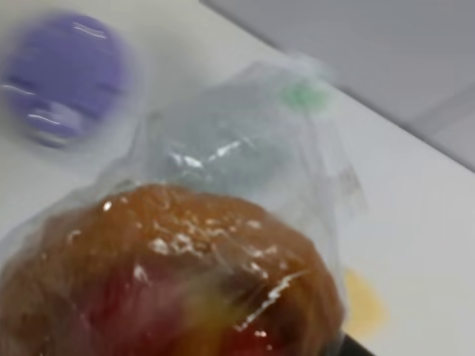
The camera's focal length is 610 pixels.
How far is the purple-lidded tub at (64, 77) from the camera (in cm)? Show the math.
Actual span ≈ 8.9 cm
Edge pixels: (20, 120), (110, 30)
Apparent span = √((110 - 20)² + (120 - 30)²) = 127 px
Depth = focal length · actual span / apparent span = 610 · 8.9 / 127 = 42.7 cm
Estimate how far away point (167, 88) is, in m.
0.43
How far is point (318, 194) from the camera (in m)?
0.43
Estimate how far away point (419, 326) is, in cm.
42.4
